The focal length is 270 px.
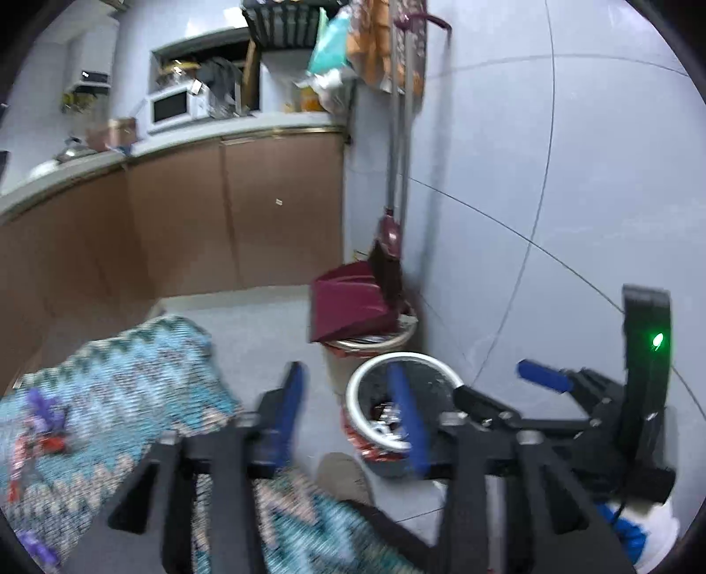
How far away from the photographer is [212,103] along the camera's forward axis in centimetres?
100.7

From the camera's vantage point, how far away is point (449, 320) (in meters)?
0.619

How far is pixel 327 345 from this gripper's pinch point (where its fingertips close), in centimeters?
53.7

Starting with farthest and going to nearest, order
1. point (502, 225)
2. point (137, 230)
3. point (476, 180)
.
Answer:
point (137, 230), point (476, 180), point (502, 225)

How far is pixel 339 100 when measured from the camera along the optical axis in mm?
689

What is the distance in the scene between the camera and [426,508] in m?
0.510

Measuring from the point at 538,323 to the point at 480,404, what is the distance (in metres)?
0.282

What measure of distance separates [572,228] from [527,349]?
0.205 metres

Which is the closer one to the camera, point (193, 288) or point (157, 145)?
point (157, 145)

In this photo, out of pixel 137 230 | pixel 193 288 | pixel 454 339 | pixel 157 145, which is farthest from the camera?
pixel 193 288

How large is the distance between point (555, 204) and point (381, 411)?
0.588 meters

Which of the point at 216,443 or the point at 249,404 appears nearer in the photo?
the point at 216,443

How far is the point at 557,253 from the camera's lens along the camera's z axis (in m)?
0.289

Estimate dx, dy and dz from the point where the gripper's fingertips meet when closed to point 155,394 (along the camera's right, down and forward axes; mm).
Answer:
(-236, 84, 122)

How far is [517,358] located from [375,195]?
26.12 inches

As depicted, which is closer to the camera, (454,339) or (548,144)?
(548,144)

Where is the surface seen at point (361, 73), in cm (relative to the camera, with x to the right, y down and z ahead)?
(3.4, -63.0, 57.1)

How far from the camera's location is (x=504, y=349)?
423 millimetres

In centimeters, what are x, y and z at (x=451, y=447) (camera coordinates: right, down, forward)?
(3.2, 4.7, 7.2)

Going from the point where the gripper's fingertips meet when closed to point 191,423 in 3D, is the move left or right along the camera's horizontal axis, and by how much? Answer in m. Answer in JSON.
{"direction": "left", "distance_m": 0.167}

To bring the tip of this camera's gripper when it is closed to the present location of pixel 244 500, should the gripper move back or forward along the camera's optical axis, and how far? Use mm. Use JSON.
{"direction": "back", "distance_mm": 82}

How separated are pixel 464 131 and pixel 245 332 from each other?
1.017 meters

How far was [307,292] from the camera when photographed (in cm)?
122.4

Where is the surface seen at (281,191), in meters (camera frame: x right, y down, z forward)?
(-0.259, -0.402, 0.950)

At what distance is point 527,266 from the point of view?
35.2 cm

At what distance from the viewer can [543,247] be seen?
12.33 inches

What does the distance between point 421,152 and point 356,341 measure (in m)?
0.518
